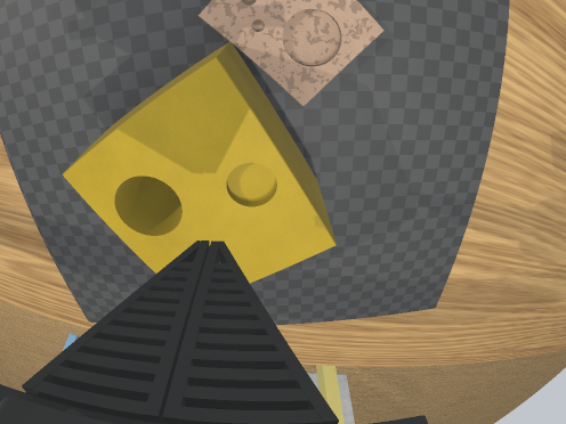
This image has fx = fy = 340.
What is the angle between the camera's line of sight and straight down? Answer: 34 deg
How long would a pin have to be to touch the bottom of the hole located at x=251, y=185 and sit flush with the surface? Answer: 0.5 centimeters
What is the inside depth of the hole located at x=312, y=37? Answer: 0.6 centimeters
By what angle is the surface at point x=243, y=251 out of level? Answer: 0 deg
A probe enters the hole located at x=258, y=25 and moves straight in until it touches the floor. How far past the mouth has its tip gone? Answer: 0.4 centimeters
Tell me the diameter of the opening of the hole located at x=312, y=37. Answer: 3.8 centimeters
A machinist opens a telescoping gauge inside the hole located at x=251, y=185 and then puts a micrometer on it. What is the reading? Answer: 2.6 centimeters
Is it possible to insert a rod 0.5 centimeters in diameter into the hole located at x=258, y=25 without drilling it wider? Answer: Yep
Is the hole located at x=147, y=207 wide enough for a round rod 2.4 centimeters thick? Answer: Yep
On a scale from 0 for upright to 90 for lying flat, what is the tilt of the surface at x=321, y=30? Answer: 90 deg
